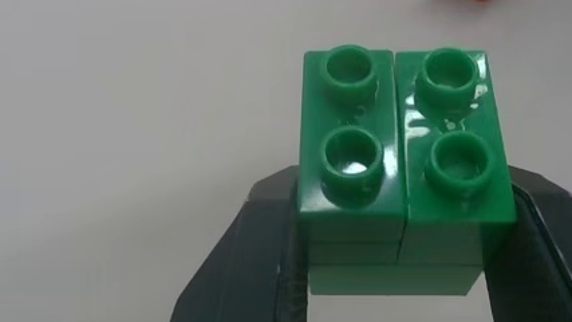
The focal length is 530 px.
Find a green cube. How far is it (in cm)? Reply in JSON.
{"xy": [458, 179], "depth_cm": 7.5}
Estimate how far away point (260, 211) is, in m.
0.080
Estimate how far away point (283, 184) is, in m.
0.088
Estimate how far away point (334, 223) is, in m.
0.080
